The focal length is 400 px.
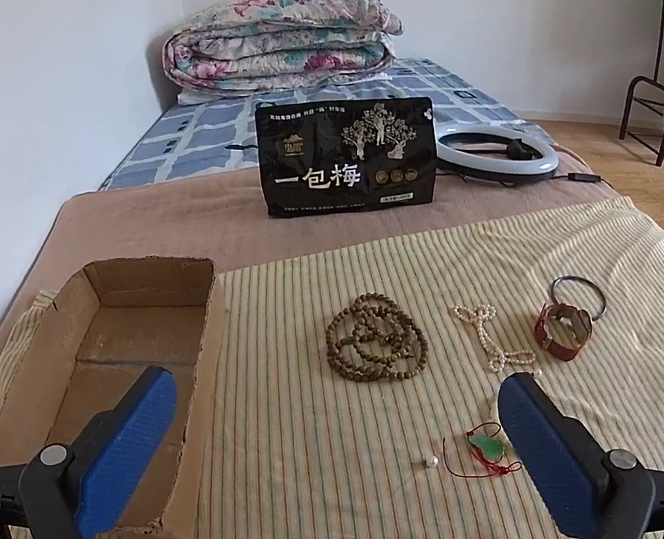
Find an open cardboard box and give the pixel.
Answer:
(120, 389)

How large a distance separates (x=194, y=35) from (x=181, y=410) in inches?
42.98

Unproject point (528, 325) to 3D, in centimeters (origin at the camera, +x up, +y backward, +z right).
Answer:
(-5.6, -36.0, 19.6)

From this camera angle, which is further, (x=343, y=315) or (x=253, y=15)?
(x=253, y=15)

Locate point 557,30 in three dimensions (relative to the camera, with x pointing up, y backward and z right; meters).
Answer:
(1.183, -1.471, 1.121)

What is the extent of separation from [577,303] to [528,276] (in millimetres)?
65

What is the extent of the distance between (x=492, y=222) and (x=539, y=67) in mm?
1676

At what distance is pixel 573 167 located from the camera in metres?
0.632

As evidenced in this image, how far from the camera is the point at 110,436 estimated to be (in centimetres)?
7.5

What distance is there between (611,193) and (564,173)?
0.095 metres

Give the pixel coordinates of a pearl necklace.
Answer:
(485,335)

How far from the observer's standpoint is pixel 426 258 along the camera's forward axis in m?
0.450

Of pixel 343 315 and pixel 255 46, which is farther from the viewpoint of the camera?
pixel 255 46

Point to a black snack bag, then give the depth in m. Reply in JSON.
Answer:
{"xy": [348, 156], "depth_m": 0.510}

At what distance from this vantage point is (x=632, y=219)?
48.3 centimetres

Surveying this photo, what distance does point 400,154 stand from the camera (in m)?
0.509

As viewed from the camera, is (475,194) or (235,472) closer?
(235,472)

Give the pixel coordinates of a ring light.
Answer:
(497, 150)

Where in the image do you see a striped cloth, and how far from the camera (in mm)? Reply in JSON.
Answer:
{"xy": [332, 498], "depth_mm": 252}

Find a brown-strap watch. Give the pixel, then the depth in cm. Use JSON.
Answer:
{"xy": [563, 333], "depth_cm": 34.8}

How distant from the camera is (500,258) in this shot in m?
0.436

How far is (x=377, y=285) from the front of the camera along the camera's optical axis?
421 millimetres

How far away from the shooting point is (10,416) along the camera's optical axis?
0.769 ft
